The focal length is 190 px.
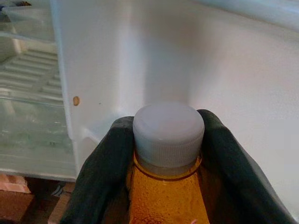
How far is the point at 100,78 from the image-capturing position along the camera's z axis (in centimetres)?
23.2

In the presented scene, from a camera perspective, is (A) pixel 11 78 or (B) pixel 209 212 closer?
(B) pixel 209 212

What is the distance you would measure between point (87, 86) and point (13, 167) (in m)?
0.534

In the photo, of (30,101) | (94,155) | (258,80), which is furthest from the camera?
(30,101)

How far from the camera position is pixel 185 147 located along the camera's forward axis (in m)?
0.066

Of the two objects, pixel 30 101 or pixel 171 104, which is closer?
pixel 171 104

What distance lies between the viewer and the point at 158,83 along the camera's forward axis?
219 mm

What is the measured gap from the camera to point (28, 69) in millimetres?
560

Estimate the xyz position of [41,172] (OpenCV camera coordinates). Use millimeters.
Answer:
(-330, 196, 580)

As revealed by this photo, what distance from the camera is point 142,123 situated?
2.84 inches

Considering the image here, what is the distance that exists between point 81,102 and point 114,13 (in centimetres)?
10.6

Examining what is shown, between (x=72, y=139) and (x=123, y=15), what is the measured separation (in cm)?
16.8

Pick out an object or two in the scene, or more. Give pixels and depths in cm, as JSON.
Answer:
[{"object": "orange drink bottle", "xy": [165, 196], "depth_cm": 7.5}]

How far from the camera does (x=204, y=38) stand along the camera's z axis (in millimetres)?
163

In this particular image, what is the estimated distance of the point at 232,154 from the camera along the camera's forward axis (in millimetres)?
62

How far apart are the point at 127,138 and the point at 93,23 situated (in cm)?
15.6

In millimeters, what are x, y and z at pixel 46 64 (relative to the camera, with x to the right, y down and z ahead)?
(-322, -139, 592)

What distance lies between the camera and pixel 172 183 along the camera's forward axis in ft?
0.242
